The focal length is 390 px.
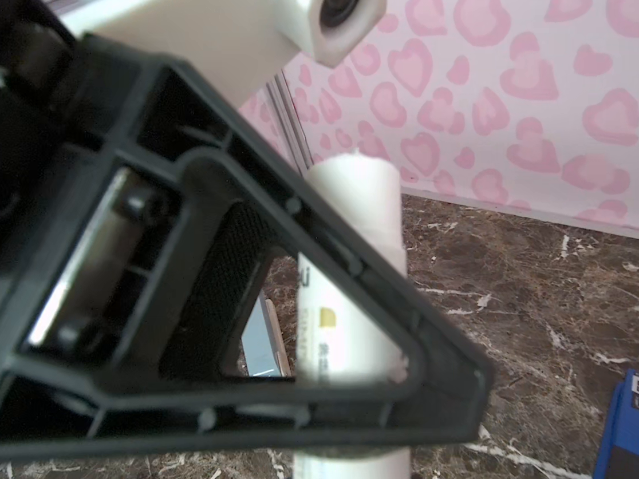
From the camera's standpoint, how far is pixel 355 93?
2.156ft

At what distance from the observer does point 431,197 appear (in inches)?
24.65

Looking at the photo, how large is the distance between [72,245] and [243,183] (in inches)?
1.06

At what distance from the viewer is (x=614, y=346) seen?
358 mm

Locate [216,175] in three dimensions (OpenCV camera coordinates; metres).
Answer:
(-0.019, -0.011, 0.072)

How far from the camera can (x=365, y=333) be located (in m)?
0.076

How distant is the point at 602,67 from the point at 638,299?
0.776 ft

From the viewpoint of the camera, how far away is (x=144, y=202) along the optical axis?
0.066 metres

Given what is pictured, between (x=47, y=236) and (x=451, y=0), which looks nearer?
(x=47, y=236)

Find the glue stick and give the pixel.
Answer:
(356, 214)

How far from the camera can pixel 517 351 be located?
0.388 metres

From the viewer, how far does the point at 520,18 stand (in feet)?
1.405

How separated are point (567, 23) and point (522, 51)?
5.2 centimetres

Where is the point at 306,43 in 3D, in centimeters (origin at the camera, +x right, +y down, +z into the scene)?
(-0.3, -5.3, 11.5)

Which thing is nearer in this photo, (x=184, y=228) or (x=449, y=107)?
(x=184, y=228)

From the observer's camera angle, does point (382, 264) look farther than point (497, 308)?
No

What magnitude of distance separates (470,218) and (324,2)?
50.2 centimetres

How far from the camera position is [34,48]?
0.216 feet
